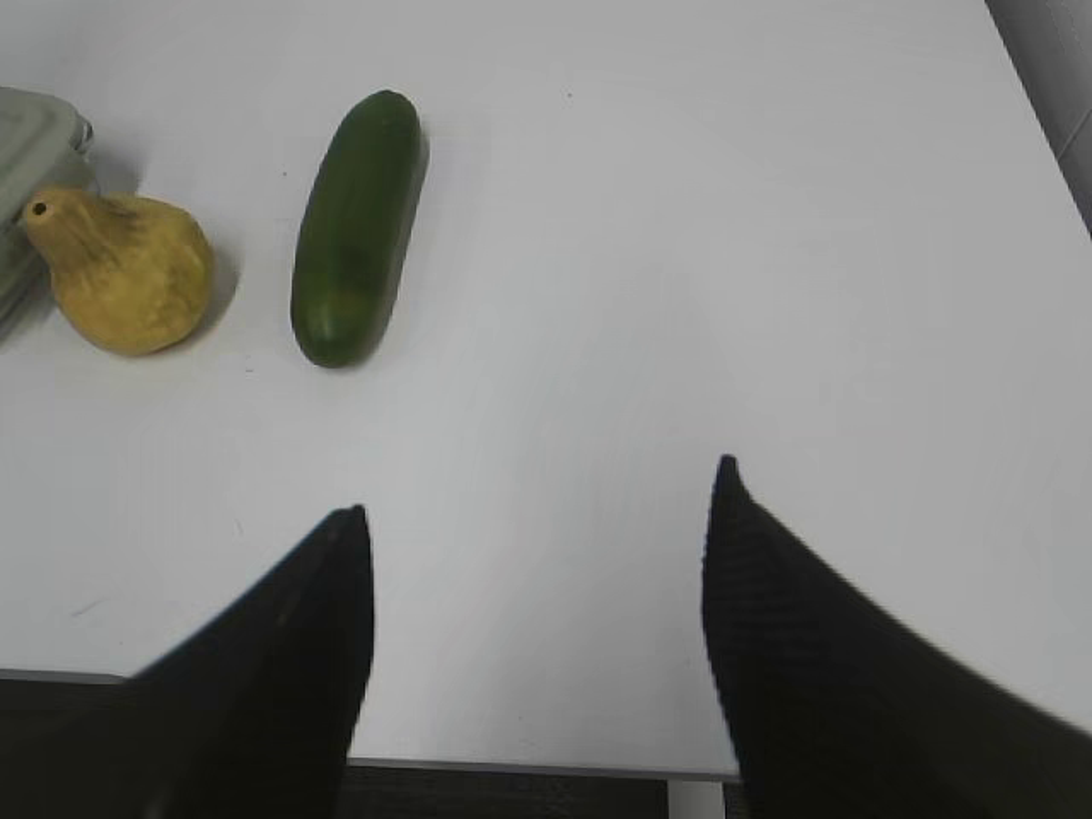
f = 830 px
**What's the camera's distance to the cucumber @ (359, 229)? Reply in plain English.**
Roughly 40.4cm.

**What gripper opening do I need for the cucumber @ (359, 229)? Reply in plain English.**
I'd estimate 5.5cm.

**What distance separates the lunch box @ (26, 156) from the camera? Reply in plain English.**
Around 39.4cm.

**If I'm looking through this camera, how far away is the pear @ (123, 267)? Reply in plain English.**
36.3cm, roughly.

